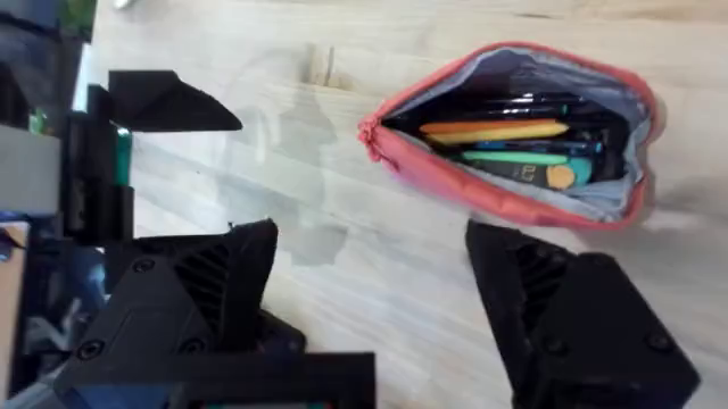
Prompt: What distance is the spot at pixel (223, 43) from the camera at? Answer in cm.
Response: 57.6 centimeters

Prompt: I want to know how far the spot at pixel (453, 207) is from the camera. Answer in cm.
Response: 39.5 centimeters

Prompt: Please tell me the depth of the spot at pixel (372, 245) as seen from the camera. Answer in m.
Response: 0.444 meters

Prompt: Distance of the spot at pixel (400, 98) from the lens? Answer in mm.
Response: 318 millimeters

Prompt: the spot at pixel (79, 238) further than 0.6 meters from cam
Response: no

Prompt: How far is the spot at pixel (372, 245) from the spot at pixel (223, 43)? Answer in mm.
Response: 361 millimeters

